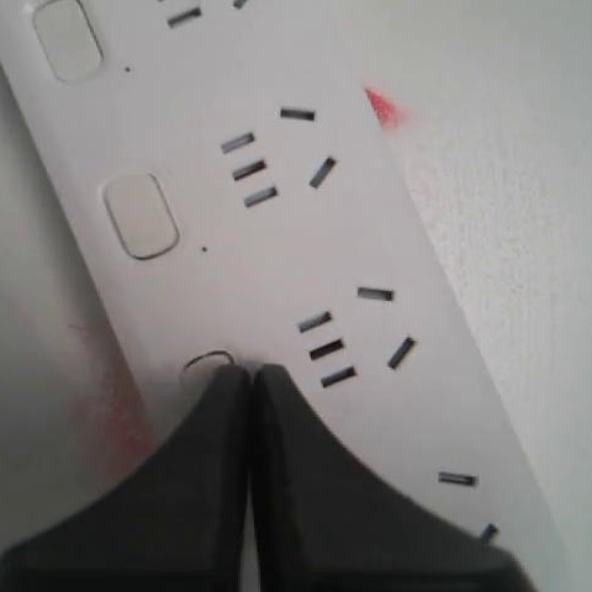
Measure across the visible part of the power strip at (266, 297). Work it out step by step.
Actual size ≈ 7.0 cm
Endpoints: (127, 358), (423, 229)
Apparent size = √((423 − 127)² + (358 − 229)²) = 323 px
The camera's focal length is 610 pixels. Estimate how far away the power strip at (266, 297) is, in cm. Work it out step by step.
Depth = focal length × actual size / apparent size = 610 × 7.0 / 323 = 13.2 cm
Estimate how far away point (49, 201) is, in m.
0.16
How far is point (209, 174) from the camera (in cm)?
13.2
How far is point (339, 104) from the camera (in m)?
0.13
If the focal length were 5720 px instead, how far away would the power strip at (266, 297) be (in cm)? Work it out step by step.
Depth = focal length × actual size / apparent size = 5720 × 7.0 / 323 = 124.0 cm
